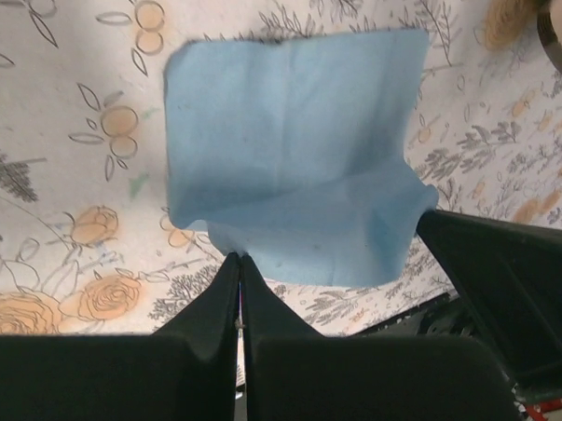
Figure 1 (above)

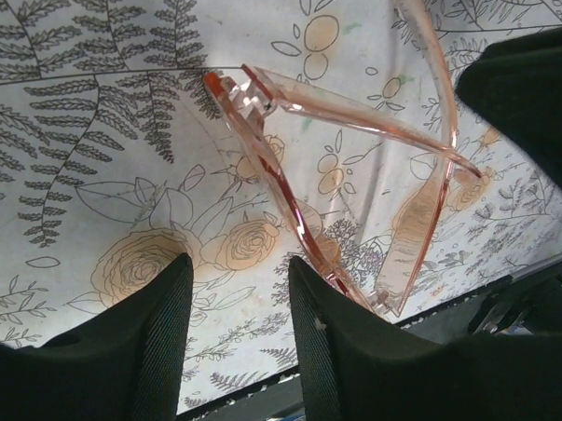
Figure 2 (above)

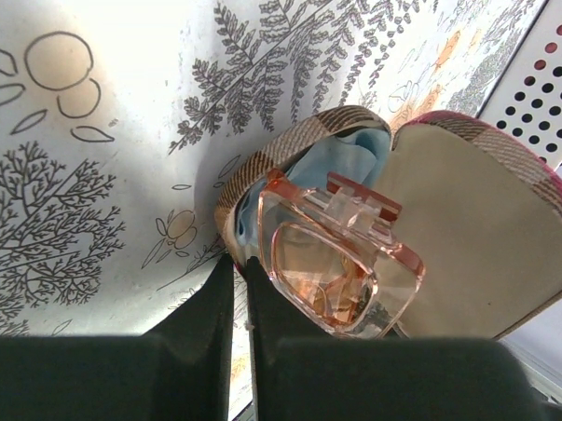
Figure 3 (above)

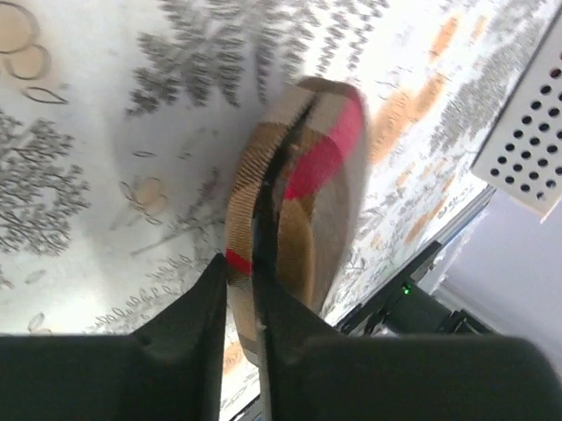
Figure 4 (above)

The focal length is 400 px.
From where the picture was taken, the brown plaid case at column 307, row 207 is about 12.5cm away.
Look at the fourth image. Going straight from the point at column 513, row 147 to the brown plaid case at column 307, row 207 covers 36.9cm.
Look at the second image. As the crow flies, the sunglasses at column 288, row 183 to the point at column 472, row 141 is 11.1cm.
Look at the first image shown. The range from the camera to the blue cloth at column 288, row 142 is 18.4cm.
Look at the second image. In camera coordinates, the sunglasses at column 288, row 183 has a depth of 15.1cm.
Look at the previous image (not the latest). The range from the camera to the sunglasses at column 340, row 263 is 12.0cm.
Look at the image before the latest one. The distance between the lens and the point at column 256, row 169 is 11.7cm.
